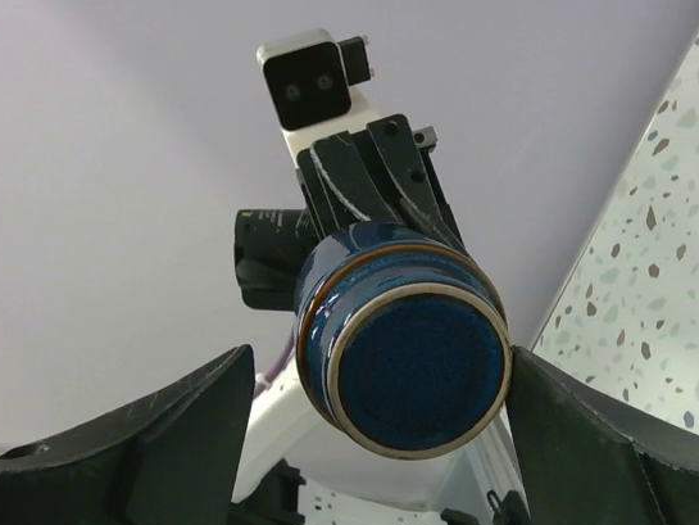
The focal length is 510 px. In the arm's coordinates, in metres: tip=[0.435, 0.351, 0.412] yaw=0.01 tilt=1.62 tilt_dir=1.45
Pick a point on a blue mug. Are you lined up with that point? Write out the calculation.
Blue mug: pixel (404, 356)
Going straight down, the gripper lands at: (377, 354)
Error right in the picture ≈ 0.015 m
Error up in the picture ≈ -0.012 m
Picture right, in the arm's axes = (cos(yaw), sin(yaw)) = (cos(0.01), sin(0.01)) = (1.000, 0.010)
Picture up, in the arm's axes = (-sin(yaw), cos(yaw)) = (-0.010, 1.000)
Move = error right × picture right + error up × picture up = 0.015 × (1.000, 0.010) + (-0.012) × (-0.010, 1.000) = (0.015, -0.012) m
Target = tip + move = (0.435, 0.351) + (0.015, -0.012) = (0.450, 0.339) m
Distance to move = √(0.015² + (-0.012)²) = 0.019 m
Lined up (within 0.02 m)? 0.019 < 0.02, so yes
